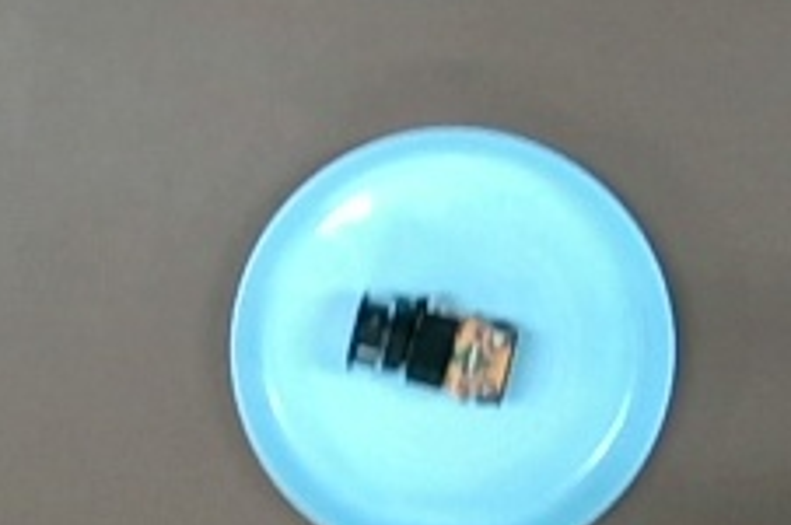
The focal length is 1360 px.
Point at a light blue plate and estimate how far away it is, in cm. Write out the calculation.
Location: (481, 222)
Edge pixels: (232, 350), (673, 350)
Size in the image = 673 - 232 = 441 px
Physical size ≈ 18.6 cm
Distance = focal length · physical size / size in the image = 1360 · 18.6 / 441 = 57.4 cm
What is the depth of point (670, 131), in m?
0.573
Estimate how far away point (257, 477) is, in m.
0.605
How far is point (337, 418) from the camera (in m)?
0.592
